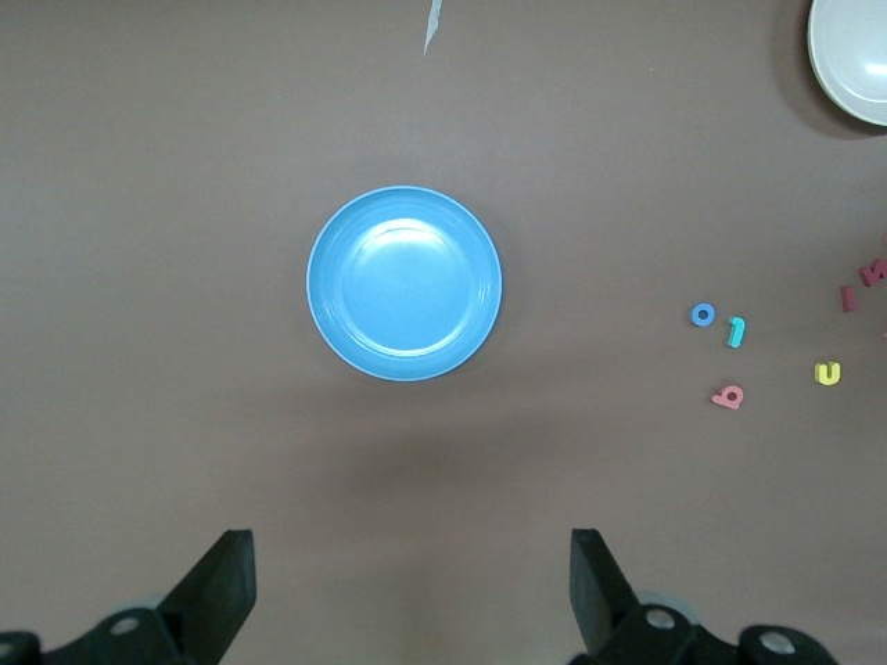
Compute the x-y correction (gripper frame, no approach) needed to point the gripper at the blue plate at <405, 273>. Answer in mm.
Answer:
The gripper should go 35 mm left and 95 mm up.
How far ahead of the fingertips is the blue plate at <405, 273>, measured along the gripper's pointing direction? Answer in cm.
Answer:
About 40.8 cm along the axis.
